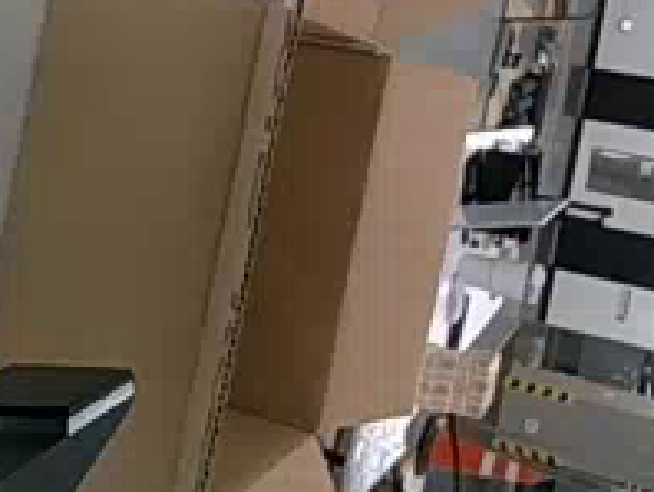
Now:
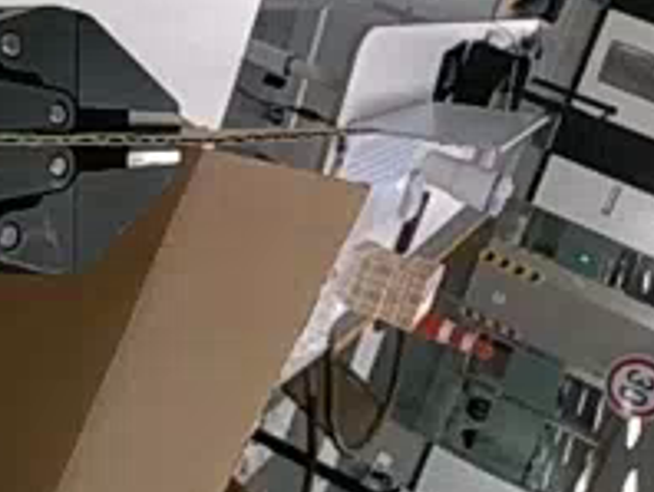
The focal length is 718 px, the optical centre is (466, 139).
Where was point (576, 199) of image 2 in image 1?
[588, 311]
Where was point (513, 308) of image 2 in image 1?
[549, 434]
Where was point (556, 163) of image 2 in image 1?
[562, 278]
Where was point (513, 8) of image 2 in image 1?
[497, 129]
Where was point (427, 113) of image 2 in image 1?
[460, 214]
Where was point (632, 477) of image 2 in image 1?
out of view
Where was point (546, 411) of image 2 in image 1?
out of view
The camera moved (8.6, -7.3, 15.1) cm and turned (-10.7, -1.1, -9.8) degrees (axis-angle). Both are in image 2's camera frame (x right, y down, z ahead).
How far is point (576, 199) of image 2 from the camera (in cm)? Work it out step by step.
Match in image 1: (588, 311)
Lens distortion: small
Corrected for the turn = (588, 311) rotated by (10.7, 1.1, 9.8) degrees = (579, 193)
Shift in y = 193 - 199 = -6 px, too small to triangulate
Depth by eye ~ 1084.4 cm
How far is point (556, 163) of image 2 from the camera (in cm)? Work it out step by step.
Match in image 1: (562, 278)
Lens distortion: small
Corrected for the turn = (562, 278) rotated by (10.7, 1.1, 9.8) degrees = (561, 158)
Shift in x = 561 - 556 = 5 px, too small to triangulate
Depth by eye ~ 1088.0 cm
